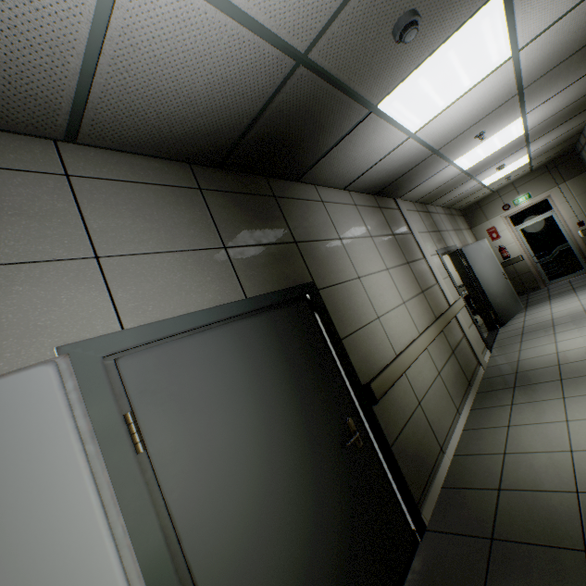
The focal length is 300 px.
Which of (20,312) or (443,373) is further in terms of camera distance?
(443,373)

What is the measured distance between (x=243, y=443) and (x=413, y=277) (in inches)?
144

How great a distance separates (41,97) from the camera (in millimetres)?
1360

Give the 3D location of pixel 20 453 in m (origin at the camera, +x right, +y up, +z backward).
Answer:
(-0.70, -0.41, -0.76)

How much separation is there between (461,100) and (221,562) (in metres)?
4.12

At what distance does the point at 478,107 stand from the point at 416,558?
434cm

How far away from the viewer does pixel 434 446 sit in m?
2.98

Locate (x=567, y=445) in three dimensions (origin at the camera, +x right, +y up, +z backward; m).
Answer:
(2.37, -1.32, -2.56)

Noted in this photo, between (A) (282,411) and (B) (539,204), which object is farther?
(B) (539,204)

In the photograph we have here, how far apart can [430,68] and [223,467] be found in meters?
3.12

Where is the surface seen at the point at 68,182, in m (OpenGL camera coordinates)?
(-1.18, 0.58, -1.56)

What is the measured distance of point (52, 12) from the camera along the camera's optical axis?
1.11m

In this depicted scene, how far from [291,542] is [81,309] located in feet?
5.29

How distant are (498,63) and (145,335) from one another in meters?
3.64

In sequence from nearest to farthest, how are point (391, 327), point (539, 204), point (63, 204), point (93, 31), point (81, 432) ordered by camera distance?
point (81, 432), point (93, 31), point (63, 204), point (391, 327), point (539, 204)

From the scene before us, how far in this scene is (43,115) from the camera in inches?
56.6

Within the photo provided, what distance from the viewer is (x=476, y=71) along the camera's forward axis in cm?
264

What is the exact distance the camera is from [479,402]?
396 cm

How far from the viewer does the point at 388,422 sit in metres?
2.62

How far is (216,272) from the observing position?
198 cm

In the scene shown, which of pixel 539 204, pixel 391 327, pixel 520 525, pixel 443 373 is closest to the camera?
pixel 520 525

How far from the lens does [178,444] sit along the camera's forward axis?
1.41 m

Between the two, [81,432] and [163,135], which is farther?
[163,135]
